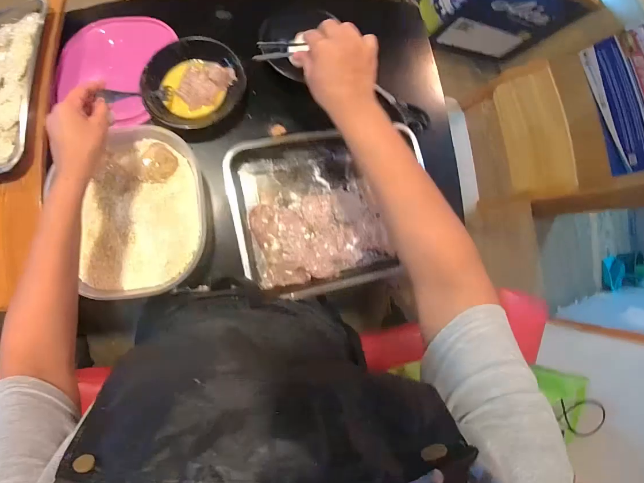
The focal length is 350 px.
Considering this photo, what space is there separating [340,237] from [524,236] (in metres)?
1.477

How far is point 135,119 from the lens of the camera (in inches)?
19.33

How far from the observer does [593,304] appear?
184.5 cm

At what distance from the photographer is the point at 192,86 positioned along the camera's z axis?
0.508m

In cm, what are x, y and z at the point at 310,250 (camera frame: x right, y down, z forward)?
(-2.0, 1.4, 57.9)

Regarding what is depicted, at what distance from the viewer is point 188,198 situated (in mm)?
478

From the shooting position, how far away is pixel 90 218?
437mm

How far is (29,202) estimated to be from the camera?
39.5cm

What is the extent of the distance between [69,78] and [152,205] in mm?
298

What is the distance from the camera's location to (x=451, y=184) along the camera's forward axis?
2.215 ft

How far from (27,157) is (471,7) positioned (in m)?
1.514

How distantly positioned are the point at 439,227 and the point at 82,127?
0.373 meters

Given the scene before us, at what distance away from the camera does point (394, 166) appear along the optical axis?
0.347m

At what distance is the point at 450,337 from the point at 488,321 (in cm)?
3.7

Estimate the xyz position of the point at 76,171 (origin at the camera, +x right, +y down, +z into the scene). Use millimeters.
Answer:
(-233, -70, 274)

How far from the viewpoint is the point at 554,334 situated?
1.756 m

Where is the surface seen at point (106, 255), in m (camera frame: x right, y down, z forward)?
(-0.314, 0.019, 0.447)

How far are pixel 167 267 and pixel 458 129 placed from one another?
3.133 feet
